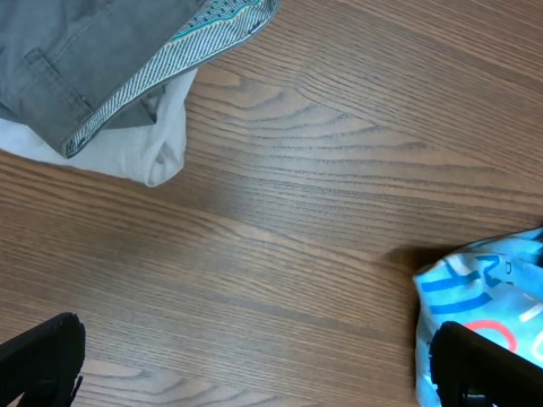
<question>In this image, is point (101,169) over 60 cm away from the camera?
Options: Yes | No</question>
<answer>No</answer>
<question>how far away is point (333,117) from the camera in this shot
Options: 18.7 cm | 33.6 cm</question>
<answer>33.6 cm</answer>
<question>Please tell me the depth of point (517,279) as seen from the camera.
Options: 16.3 cm | 35.9 cm</question>
<answer>35.9 cm</answer>
<question>Which is closest to the camera between point (532,231) and point (248,179)?
Options: point (248,179) | point (532,231)</question>
<answer>point (248,179)</answer>
<question>Between point (253,20) and point (106,263), which is at greater depth?
Options: point (253,20) | point (106,263)</question>
<answer>point (106,263)</answer>
<question>Measure how far point (333,117) and point (106,263) are from each other.
Options: 24.2 cm | 47.3 cm</question>
<answer>24.2 cm</answer>
